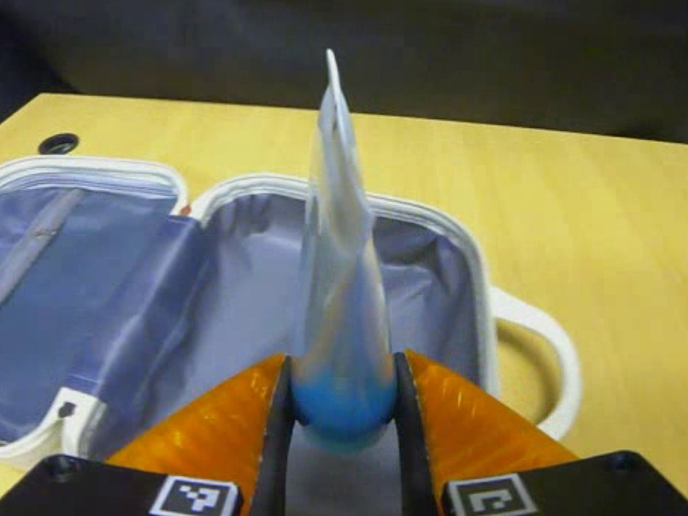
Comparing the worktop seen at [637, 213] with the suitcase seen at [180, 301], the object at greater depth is the worktop.
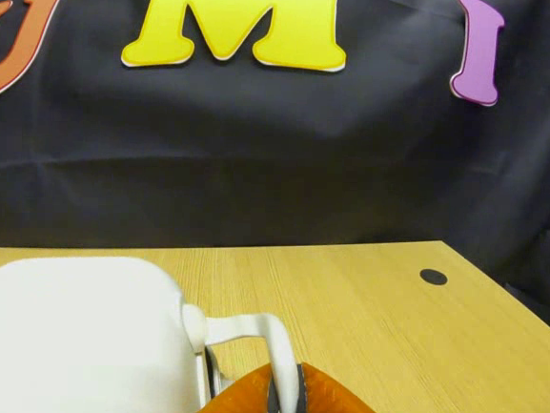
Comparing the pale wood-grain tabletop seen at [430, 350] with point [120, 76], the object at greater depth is point [120, 76].
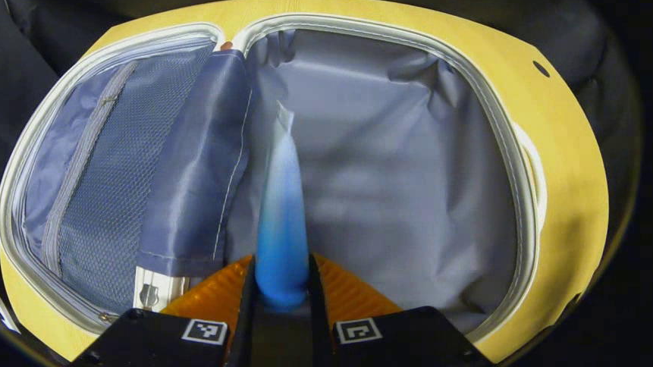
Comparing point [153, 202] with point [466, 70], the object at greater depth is point [466, 70].
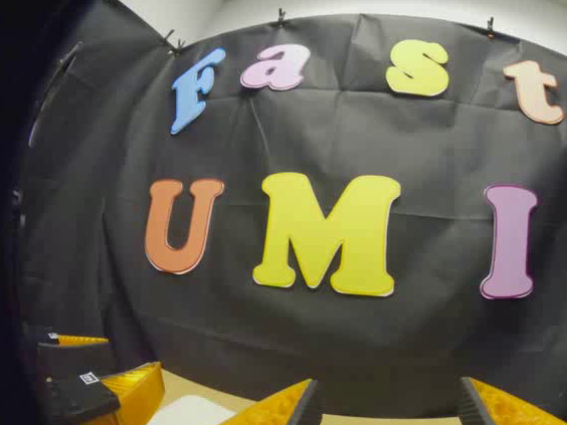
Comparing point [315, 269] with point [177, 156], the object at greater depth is point [177, 156].
